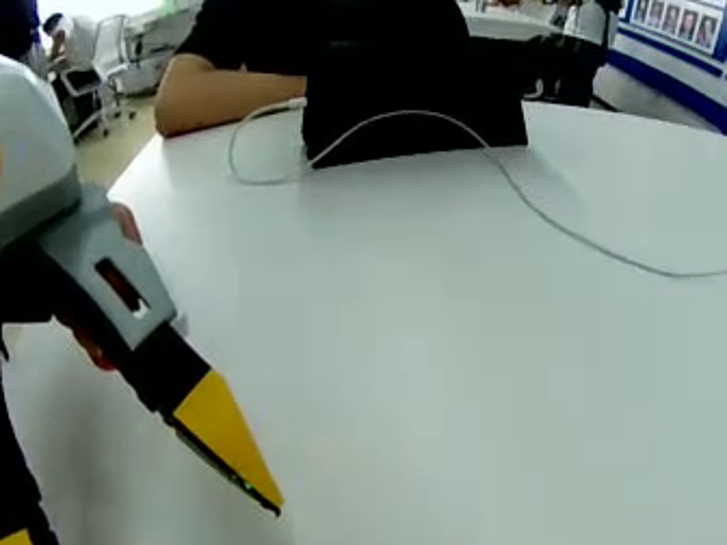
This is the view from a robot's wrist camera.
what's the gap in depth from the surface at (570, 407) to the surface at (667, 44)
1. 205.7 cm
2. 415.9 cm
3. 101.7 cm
1.
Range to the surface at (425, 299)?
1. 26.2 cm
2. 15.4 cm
1.
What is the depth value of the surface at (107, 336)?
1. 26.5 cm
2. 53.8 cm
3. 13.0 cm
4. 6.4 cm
3.
